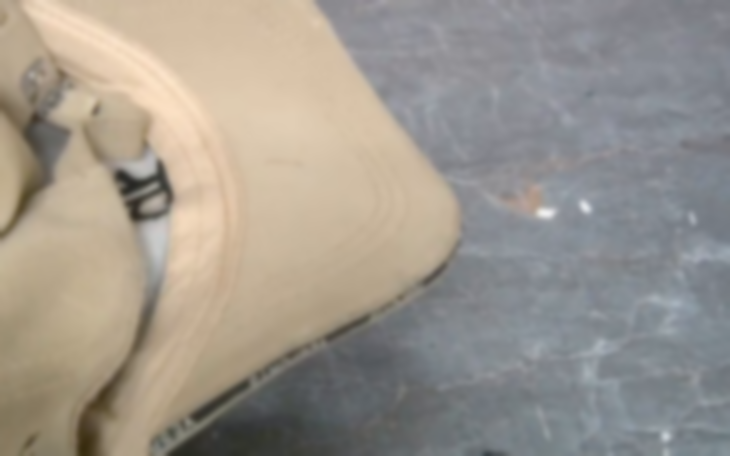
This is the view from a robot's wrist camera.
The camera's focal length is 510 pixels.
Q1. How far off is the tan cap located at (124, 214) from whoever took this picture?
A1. 15.4 cm

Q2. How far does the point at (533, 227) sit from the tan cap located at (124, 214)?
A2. 14.6 cm

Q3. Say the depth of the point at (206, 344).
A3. 12.6 cm

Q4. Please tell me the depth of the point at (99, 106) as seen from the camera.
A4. 18.9 cm

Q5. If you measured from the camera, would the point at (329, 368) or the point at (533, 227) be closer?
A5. the point at (329, 368)

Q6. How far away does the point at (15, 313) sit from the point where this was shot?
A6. 12.1 cm

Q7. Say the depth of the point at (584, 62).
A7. 26.4 cm

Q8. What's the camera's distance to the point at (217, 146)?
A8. 18.6 cm

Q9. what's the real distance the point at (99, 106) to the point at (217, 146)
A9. 5.6 cm

